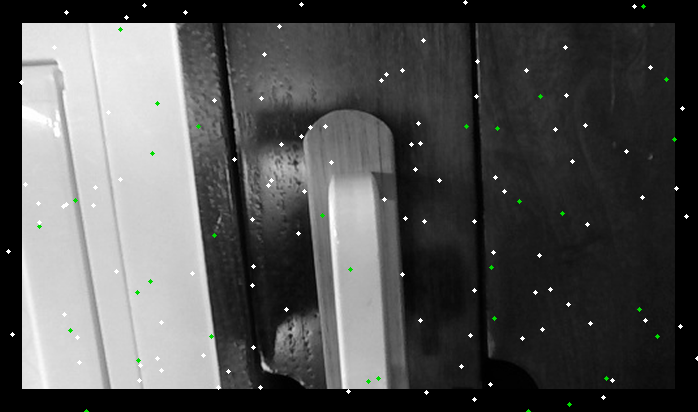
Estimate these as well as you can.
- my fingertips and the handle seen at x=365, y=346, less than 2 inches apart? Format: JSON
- {"result": true}
